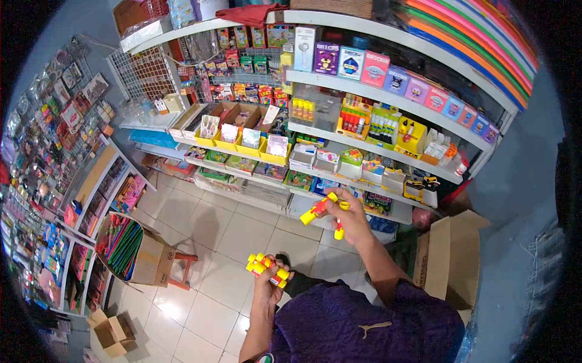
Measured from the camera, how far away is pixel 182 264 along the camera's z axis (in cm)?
137.4

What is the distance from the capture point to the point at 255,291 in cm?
42.4

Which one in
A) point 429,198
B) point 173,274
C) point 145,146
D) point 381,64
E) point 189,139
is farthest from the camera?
point 145,146

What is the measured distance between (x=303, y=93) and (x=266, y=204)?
0.93 metres

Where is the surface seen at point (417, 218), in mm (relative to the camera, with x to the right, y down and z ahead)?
(891, 229, 1010)

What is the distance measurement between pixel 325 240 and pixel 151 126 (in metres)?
1.75

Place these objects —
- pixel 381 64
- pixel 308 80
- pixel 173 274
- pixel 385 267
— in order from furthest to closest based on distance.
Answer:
pixel 173 274 > pixel 308 80 > pixel 381 64 > pixel 385 267

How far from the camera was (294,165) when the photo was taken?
42.23 inches

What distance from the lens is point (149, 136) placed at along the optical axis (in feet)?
4.44

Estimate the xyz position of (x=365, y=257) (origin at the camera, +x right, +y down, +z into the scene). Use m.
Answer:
(0.183, 0.166, 0.375)

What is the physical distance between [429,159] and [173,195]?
6.995 feet

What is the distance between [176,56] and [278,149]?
3.759 feet

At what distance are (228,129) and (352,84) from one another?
805mm

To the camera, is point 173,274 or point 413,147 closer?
point 413,147

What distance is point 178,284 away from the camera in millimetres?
1193

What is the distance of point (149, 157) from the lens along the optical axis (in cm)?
175.0

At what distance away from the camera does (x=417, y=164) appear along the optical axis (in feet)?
2.20

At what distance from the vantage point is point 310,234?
155.7 centimetres

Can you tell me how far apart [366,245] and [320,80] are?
1.709ft

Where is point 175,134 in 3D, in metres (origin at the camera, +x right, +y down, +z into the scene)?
(-0.789, -0.367, 1.150)

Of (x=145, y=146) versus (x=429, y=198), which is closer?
(x=429, y=198)

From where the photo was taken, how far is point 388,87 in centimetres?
49.0

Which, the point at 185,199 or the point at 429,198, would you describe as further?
the point at 185,199
